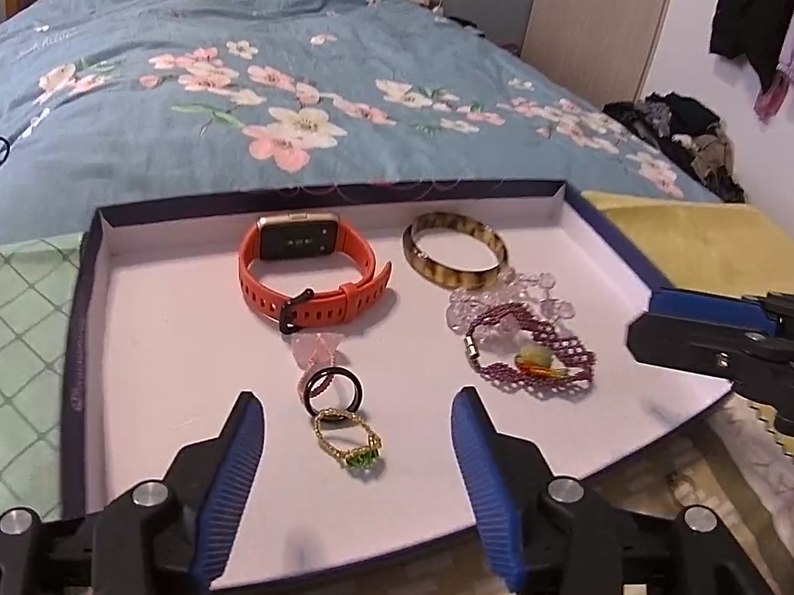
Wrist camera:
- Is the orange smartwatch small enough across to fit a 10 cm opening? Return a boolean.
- true
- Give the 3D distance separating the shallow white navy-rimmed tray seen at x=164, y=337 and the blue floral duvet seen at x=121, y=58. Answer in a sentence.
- They're about 62.7 cm apart.
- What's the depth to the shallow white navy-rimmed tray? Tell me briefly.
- Approximately 19.7 cm.
